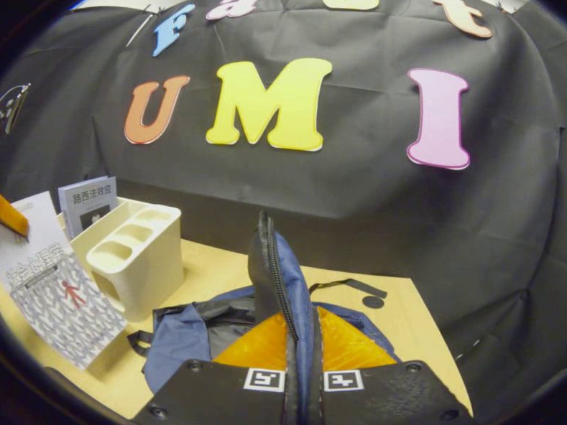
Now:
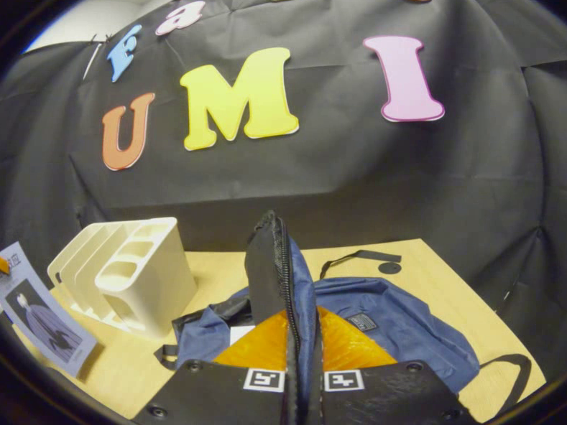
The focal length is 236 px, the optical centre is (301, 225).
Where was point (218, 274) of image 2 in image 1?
[208, 271]
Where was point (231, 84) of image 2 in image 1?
[266, 87]
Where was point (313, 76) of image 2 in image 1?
[349, 97]
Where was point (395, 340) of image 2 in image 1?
hidden
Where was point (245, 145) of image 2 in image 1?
[265, 152]
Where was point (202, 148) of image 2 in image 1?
[222, 144]
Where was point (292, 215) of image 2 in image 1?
[295, 230]
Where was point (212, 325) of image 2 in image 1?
[190, 322]
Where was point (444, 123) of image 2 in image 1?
[465, 174]
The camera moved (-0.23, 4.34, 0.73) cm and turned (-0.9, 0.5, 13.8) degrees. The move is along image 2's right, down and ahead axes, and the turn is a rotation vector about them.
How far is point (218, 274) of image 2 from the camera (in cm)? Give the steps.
Match in image 1: (208, 271)
Lens distortion: too large to triangulate
Depth by eye ≈ 58.1 cm
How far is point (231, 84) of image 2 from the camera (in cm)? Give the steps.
Match in image 1: (266, 87)
Lens distortion: too large to triangulate
Depth by eye ≈ 53.4 cm
